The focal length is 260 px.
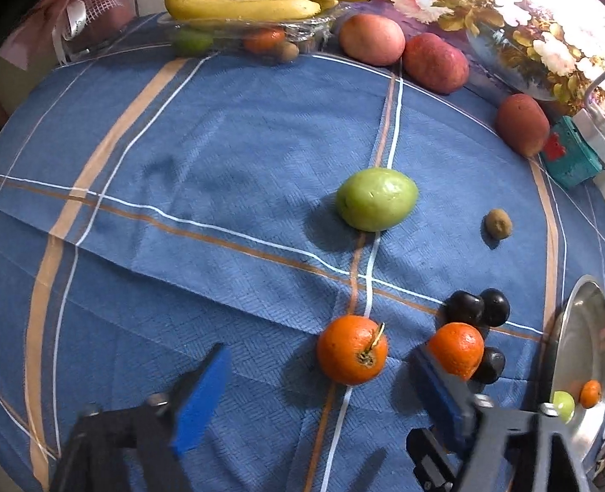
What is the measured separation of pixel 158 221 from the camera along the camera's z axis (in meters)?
0.15

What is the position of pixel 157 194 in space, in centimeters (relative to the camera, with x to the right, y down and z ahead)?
(-9.7, -3.7, 15.4)

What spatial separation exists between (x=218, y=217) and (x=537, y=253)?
0.28 m

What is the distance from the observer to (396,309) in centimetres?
14.7

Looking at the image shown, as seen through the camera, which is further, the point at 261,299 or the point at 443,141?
the point at 443,141

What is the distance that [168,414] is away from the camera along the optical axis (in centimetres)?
6.1

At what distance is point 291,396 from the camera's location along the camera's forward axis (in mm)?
125

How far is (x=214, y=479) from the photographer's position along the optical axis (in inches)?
3.94

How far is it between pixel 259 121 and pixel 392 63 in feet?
0.59

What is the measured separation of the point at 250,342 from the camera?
0.434 feet

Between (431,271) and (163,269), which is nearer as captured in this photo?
(163,269)

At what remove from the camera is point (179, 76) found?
19.9 centimetres

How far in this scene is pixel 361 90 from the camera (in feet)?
0.69

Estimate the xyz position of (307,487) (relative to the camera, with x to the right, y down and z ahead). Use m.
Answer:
(0.000, 0.141, 0.104)

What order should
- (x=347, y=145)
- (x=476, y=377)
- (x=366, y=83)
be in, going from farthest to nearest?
1. (x=366, y=83)
2. (x=347, y=145)
3. (x=476, y=377)

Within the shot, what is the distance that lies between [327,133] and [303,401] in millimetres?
182

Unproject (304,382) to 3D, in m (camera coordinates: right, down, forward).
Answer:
(0.001, 0.074, 0.129)

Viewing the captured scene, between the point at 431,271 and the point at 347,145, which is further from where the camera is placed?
the point at 347,145

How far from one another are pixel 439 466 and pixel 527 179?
29.9cm

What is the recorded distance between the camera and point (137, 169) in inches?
6.25

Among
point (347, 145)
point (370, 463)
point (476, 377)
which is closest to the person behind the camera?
point (370, 463)

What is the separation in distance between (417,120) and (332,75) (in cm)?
9.1

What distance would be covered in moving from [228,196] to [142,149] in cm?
9.0
